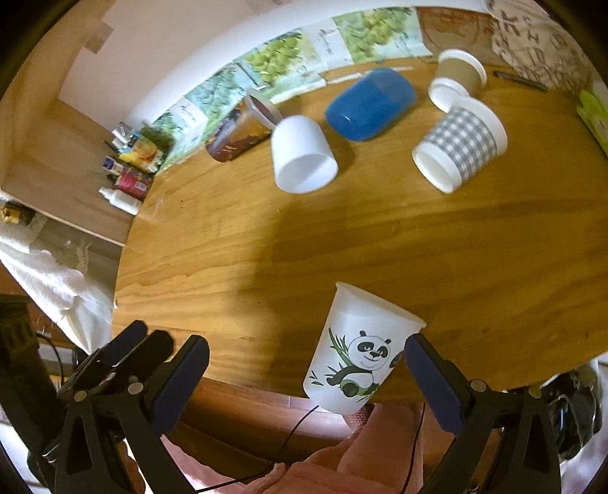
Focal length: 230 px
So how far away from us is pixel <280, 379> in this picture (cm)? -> Approx. 21.8 cm.
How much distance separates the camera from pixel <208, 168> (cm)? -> Approx. 37.8 cm.
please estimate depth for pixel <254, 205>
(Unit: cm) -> Approx. 29.4 cm.
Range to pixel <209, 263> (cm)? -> Approx. 30.2 cm.
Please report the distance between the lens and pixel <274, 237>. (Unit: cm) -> Approx. 26.5 cm.
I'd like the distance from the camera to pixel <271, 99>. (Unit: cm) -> Approx. 35.7 cm.
